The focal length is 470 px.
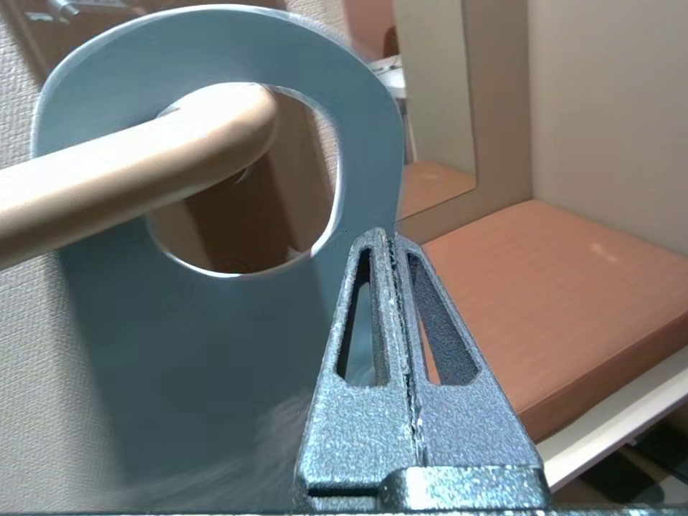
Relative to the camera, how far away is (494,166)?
1.00 meters

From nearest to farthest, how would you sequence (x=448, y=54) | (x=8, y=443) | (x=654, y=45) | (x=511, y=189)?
(x=8, y=443) → (x=654, y=45) → (x=448, y=54) → (x=511, y=189)

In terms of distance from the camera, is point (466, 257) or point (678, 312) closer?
point (678, 312)

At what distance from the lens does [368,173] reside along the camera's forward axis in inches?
5.50

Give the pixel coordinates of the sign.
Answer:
(201,344)

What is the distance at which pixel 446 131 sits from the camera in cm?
98.5

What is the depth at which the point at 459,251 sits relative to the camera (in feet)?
3.15

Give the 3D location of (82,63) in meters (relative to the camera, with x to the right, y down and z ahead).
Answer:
(-0.070, -0.052, 0.125)

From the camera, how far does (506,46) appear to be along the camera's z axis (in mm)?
901

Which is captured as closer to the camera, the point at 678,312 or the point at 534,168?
the point at 678,312

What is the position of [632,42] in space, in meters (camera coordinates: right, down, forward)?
(0.448, -0.335, 0.722)

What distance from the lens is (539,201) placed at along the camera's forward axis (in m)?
1.06

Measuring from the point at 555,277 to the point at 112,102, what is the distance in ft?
2.67

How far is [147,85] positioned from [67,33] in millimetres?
32

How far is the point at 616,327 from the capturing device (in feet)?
2.25

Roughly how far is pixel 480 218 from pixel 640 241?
0.32m

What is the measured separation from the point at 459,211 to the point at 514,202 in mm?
146

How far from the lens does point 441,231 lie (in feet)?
3.37

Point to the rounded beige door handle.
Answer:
[66, 193]
